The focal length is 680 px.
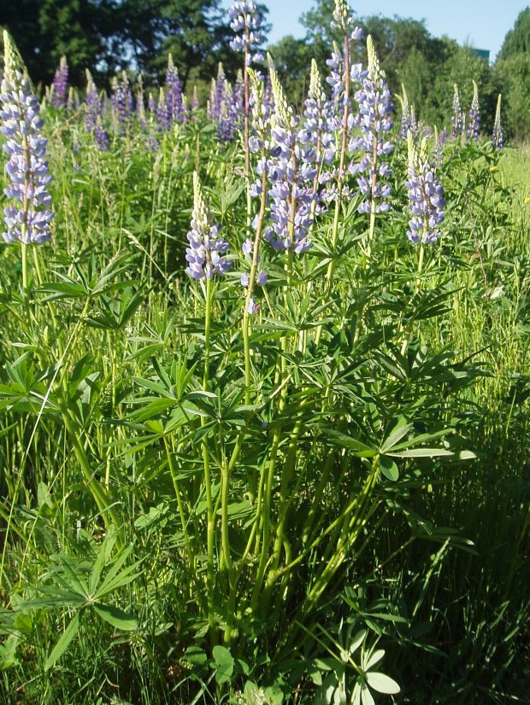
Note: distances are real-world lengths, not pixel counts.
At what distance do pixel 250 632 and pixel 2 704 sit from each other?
1.89 ft

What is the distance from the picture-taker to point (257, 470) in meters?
1.77

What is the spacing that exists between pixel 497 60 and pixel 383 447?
1136 inches

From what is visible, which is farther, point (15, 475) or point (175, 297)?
point (175, 297)

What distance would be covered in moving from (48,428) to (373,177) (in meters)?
1.52

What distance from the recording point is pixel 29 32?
32232 millimetres

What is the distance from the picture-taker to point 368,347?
1604 mm

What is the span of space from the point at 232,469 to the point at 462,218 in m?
2.94

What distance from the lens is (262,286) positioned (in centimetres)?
170

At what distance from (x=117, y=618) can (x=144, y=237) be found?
2.90 m

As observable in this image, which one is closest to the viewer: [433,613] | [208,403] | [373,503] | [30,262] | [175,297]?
[208,403]

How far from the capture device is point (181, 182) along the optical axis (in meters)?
4.49

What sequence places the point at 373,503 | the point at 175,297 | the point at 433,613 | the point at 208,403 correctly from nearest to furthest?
the point at 208,403, the point at 373,503, the point at 433,613, the point at 175,297

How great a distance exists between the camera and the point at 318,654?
5.68 ft

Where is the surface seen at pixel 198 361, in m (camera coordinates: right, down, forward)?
(-0.16, 0.02, 1.64)

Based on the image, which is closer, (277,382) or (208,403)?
(208,403)

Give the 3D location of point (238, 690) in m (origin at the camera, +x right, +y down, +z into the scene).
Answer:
(-0.06, 0.79, 1.61)

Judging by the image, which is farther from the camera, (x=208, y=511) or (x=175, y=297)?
(x=175, y=297)

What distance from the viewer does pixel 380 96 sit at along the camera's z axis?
2.66m

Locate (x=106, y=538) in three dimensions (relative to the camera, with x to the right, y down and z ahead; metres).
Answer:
(-0.36, 0.42, 1.55)

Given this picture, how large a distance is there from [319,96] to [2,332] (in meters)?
1.55

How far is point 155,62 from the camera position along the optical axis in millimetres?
34971

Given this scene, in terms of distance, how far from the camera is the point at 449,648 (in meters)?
1.86
